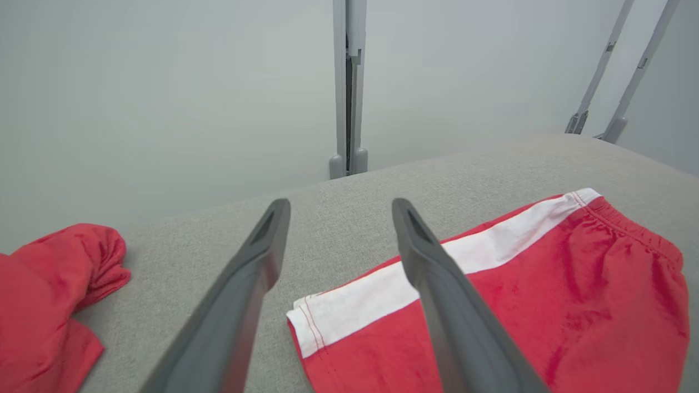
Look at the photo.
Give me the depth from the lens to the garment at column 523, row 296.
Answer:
That's 22.6 cm.
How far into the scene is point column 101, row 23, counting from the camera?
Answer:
Approximately 42.4 cm.
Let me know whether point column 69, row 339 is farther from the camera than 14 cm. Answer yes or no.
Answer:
Yes.
